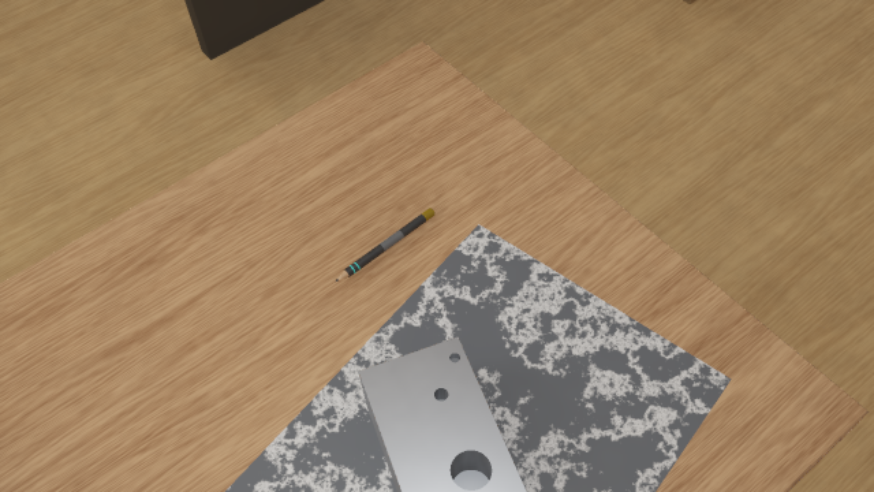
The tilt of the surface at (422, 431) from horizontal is 0°.
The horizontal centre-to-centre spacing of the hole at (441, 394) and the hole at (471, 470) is 0.078 metres.
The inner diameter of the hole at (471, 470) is 0.037 metres.
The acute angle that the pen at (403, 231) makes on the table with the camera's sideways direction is 42°.
